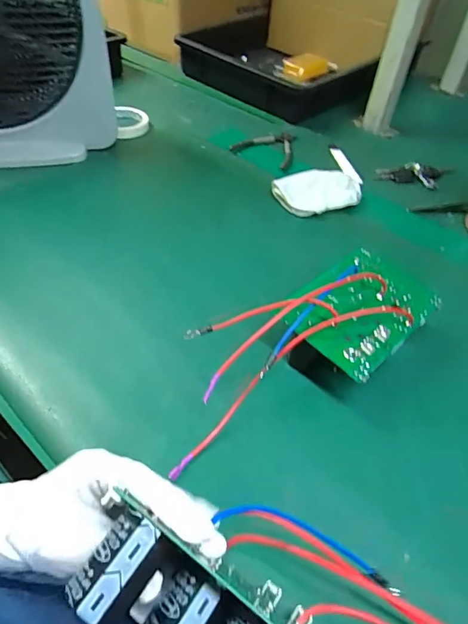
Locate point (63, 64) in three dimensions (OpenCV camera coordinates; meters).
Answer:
(-0.245, -0.356, 0.606)

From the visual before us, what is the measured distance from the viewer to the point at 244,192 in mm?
674

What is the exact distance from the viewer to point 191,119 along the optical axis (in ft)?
2.72

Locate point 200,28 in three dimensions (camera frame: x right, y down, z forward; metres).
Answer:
(-0.079, -0.667, 0.994)

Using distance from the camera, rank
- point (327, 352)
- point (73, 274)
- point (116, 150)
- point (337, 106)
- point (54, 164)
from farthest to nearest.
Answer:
point (337, 106), point (116, 150), point (54, 164), point (73, 274), point (327, 352)

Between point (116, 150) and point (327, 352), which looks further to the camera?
point (116, 150)

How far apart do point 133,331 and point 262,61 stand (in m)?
0.90

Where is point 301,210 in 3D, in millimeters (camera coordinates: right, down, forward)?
(100, -152, 629)

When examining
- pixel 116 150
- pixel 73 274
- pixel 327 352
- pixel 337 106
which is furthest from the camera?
pixel 337 106

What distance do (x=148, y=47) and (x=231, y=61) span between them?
0.32 metres

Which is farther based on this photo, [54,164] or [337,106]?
[337,106]

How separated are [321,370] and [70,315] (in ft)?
0.96

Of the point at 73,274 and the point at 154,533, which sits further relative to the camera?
the point at 73,274

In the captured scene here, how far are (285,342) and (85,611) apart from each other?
258mm

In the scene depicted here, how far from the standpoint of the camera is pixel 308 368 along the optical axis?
0.44 meters

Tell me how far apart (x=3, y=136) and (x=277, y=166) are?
438 millimetres

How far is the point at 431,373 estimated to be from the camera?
0.46m

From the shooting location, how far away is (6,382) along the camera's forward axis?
1.340 feet

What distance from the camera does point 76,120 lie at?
67.5cm

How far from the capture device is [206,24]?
3.247 feet

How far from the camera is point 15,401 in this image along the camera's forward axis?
40.0 cm

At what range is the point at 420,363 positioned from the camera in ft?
1.51

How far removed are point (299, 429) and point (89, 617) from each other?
0.24 m
